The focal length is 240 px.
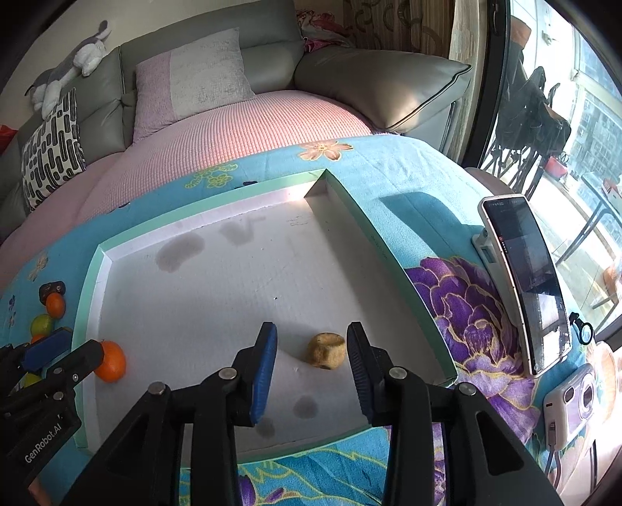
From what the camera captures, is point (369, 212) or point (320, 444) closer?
point (320, 444)

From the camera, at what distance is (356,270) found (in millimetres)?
198

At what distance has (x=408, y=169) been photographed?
11.44 inches

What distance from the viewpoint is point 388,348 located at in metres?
0.157

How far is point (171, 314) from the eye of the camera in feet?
0.597

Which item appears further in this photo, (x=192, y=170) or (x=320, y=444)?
(x=192, y=170)

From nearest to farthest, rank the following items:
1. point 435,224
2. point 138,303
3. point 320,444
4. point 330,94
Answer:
point 320,444 → point 138,303 → point 435,224 → point 330,94

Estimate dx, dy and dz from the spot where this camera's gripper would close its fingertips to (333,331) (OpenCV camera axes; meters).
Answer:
(0.016, 0.010, 0.039)

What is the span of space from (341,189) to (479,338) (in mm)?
186

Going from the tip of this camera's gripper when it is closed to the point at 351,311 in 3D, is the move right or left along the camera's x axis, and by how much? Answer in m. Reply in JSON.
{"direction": "right", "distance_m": 0.030}

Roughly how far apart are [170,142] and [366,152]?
1.414 ft

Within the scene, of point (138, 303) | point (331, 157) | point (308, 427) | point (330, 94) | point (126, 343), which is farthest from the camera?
point (330, 94)

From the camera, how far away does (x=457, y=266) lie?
0.189m

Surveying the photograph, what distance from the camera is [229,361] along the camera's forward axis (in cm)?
15.7

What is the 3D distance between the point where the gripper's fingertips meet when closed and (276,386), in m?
0.053

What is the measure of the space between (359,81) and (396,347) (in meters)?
0.578

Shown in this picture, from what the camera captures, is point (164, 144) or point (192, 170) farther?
point (164, 144)

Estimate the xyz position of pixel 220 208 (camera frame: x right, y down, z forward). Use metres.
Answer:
(-0.096, -0.064, 0.239)

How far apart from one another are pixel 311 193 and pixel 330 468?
0.848 feet

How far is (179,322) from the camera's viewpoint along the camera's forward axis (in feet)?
0.581

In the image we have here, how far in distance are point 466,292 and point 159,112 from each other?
0.826 metres

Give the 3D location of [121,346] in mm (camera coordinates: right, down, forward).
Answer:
(-175, 73, 161)

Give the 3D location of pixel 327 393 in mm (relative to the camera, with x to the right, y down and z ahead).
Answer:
(12, 83, 142)

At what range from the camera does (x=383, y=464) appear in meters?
0.109

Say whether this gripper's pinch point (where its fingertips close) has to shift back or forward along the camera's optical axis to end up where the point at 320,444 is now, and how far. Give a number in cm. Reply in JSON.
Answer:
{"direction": "back", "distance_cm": 2.8}

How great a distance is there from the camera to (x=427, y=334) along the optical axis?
14.4cm

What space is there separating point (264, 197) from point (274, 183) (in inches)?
0.74
